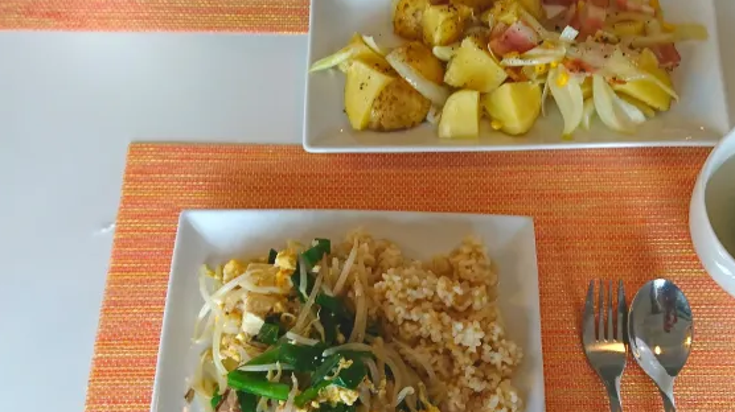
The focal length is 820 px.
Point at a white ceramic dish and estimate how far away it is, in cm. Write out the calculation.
Location: (372, 16)
Opposite edges: (308, 56), (721, 64)
Size in the image = sqrt((721 - 308)**2 + (64 - 56)**2) = 413 px
Actual size ~ 26.5 cm
Depth = focal length * actual size / size in the image = 820 * 26.5 / 413 = 52.6 cm
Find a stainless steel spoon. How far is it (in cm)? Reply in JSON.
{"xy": [664, 366], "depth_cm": 46.0}
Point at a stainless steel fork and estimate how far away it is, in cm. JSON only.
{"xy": [608, 371], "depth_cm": 45.9}
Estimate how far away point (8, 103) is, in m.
0.53
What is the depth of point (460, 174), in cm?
51.5
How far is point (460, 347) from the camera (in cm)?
43.3
